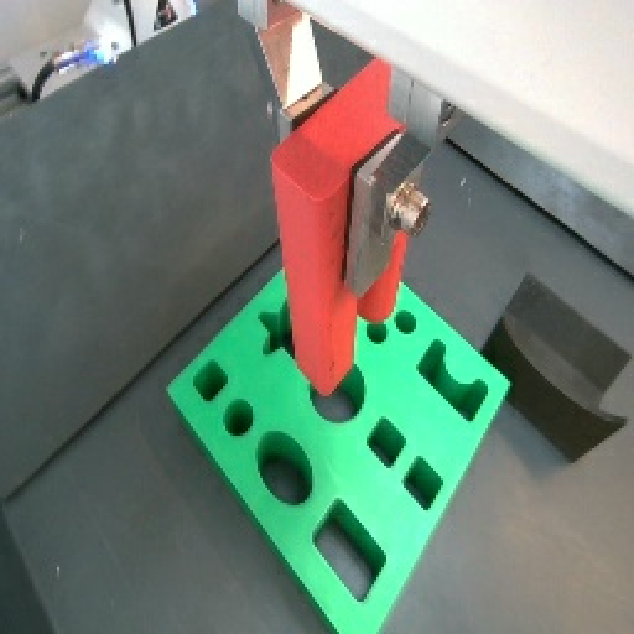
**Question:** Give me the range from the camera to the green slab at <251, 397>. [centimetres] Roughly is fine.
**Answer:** roughly 35 cm

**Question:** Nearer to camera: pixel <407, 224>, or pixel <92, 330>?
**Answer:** pixel <407, 224>

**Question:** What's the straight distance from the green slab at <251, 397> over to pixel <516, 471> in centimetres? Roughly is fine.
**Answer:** roughly 27 cm

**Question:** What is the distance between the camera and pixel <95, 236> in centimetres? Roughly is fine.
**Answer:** roughly 37 cm

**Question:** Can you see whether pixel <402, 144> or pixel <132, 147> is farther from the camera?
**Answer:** pixel <132, 147>

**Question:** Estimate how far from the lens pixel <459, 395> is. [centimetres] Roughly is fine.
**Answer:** roughly 38 cm

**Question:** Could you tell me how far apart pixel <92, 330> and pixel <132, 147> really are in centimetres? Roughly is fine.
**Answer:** roughly 14 cm

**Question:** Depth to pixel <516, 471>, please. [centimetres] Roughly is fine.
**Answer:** roughly 38 cm

